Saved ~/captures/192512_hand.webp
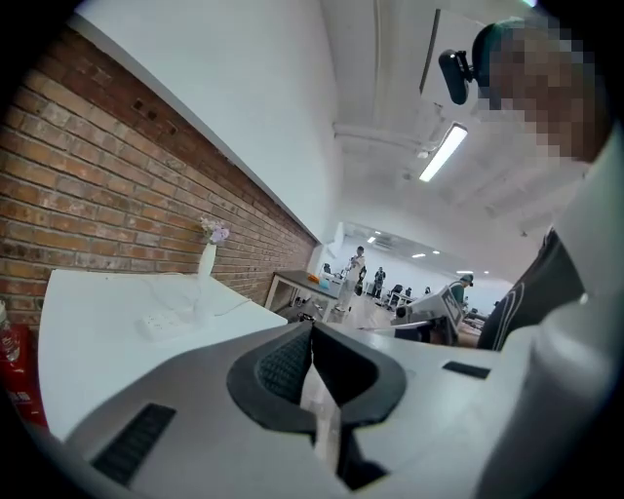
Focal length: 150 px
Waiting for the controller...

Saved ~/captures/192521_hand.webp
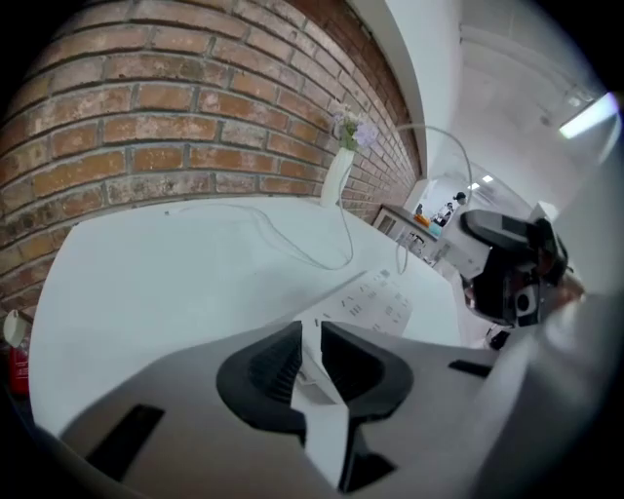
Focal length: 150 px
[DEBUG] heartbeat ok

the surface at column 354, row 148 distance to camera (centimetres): 41.9
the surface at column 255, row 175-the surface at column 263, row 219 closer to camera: surface at column 263, row 219
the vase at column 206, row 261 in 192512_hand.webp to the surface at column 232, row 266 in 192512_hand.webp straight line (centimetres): 36.9
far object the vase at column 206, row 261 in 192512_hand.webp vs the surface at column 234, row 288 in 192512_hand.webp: surface at column 234, row 288 in 192512_hand.webp
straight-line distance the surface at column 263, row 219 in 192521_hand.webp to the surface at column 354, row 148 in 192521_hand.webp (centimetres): 37.7
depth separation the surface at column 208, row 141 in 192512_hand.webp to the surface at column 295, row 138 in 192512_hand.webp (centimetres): 48.5
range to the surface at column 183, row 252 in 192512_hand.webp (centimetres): 64.4
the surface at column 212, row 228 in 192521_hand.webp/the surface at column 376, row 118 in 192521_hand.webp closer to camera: surface at column 212, row 228 in 192521_hand.webp
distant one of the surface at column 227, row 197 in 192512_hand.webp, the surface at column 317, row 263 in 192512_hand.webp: surface at column 317, row 263 in 192512_hand.webp
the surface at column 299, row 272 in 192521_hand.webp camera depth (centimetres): 22.0
